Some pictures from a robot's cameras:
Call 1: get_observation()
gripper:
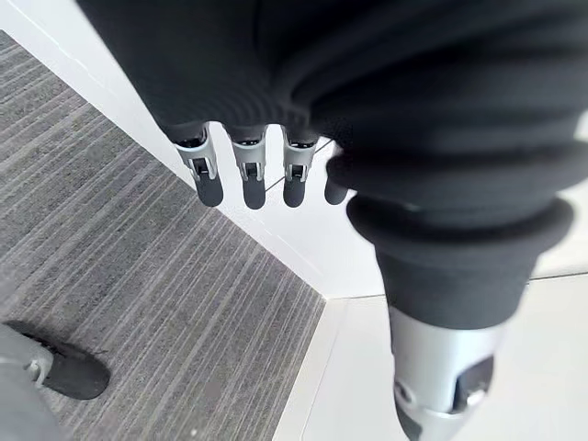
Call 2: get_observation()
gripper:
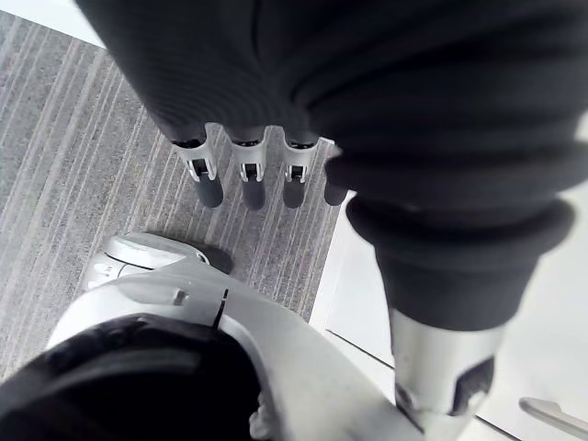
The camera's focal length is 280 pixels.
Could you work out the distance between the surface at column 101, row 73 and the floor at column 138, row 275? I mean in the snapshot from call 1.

36.7 cm.

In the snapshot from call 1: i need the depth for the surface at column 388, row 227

6.5 cm.

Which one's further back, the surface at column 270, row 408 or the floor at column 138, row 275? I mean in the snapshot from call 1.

The surface at column 270, row 408.

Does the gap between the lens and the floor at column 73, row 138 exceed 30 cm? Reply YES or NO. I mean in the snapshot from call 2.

YES.

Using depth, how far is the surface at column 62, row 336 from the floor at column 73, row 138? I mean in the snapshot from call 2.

53.3 cm.

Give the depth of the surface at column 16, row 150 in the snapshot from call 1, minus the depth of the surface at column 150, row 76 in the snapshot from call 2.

40.5 cm.

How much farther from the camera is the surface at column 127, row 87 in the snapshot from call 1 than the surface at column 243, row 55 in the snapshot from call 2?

42.0 cm.

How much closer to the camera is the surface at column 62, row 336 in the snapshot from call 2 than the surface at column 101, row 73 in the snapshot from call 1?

33.1 cm.

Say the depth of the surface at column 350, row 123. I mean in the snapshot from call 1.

6.1 cm.

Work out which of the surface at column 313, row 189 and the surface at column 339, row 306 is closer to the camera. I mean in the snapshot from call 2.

The surface at column 339, row 306.

